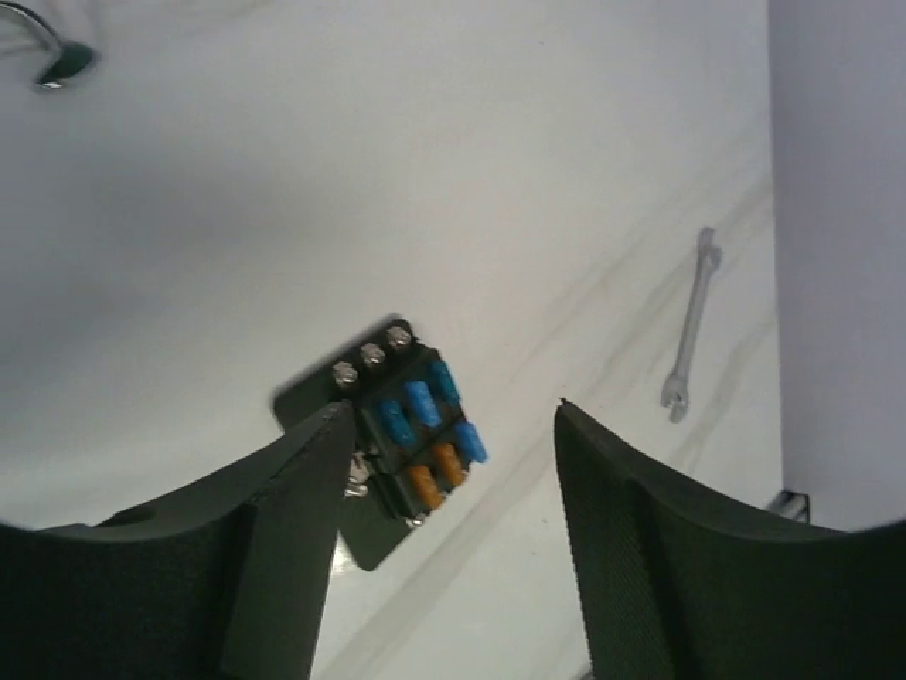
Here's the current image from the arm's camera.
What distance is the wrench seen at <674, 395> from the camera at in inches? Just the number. 16.4
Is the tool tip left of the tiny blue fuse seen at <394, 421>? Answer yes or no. No.
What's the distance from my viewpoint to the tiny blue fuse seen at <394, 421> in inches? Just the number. 8.3
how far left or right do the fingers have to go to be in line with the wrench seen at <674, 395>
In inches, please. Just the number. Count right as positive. 6.8
